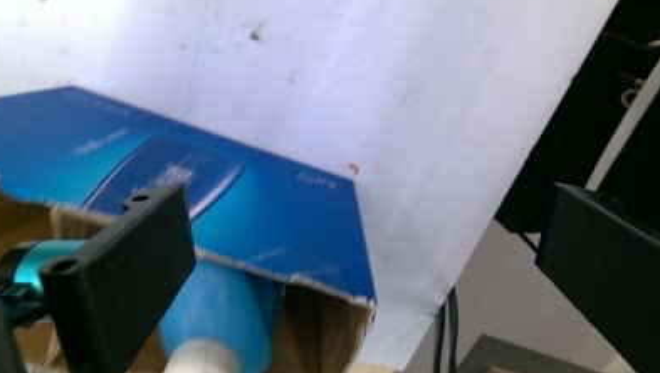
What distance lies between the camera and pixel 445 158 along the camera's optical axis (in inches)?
12.87

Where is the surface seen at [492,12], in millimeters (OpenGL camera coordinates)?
(127, 135, -281)

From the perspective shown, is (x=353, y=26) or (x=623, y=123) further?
(x=623, y=123)

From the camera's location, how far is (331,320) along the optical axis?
0.836 ft

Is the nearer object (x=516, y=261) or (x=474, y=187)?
(x=474, y=187)

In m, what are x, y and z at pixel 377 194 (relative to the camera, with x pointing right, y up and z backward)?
(0.044, -0.007, -0.339)

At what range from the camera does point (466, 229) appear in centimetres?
35.7

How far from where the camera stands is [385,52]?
0.29 meters

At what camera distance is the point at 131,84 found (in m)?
0.29

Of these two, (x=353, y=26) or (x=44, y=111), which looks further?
(x=353, y=26)

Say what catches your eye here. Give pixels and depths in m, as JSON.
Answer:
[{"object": "bottle", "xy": [220, 323], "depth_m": 0.173}]

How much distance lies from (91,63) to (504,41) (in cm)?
32.9

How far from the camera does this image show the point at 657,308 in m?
0.07

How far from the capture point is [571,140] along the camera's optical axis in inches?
15.68

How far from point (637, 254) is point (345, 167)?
264mm

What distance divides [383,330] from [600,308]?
1.161 ft

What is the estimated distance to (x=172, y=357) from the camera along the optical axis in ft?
0.55

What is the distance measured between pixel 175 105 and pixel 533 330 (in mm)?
1460
